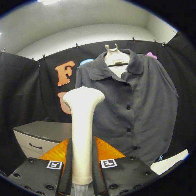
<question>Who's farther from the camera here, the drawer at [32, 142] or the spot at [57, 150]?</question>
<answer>the drawer at [32, 142]</answer>
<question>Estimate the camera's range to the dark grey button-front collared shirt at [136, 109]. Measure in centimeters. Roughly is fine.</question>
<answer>32 centimeters</answer>
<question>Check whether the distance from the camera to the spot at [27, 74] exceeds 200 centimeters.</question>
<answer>no</answer>
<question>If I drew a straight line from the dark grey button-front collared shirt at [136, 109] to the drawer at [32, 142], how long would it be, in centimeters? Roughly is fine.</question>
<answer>59 centimeters</answer>
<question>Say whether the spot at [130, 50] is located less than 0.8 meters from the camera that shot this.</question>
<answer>yes</answer>
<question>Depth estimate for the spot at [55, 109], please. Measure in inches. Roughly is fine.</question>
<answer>44 inches</answer>
